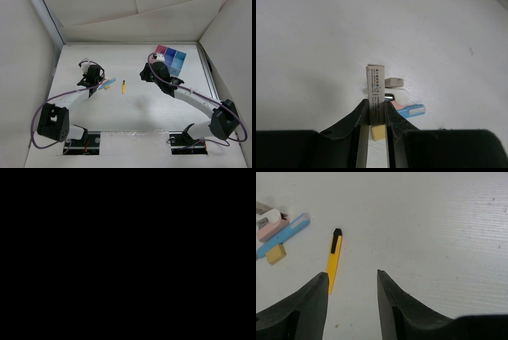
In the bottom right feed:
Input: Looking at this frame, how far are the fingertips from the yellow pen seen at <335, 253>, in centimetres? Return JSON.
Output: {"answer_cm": 20.0}
